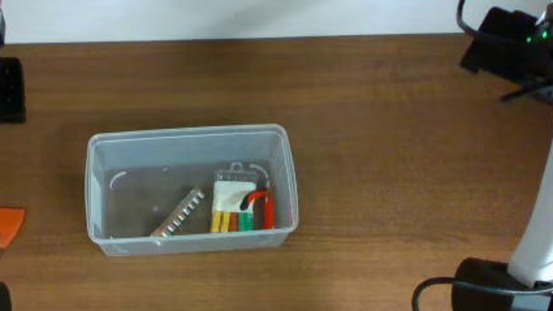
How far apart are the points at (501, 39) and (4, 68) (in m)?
0.53
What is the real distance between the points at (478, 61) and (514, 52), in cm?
4.0
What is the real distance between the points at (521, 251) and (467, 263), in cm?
6.8
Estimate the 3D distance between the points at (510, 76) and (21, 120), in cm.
52.3
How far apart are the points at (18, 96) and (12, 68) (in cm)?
3.3
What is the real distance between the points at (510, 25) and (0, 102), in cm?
54.1
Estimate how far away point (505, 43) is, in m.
0.61
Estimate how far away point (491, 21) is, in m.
0.63
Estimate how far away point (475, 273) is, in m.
0.55
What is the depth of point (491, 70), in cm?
61.8
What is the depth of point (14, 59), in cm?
64.8
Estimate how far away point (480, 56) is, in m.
0.64
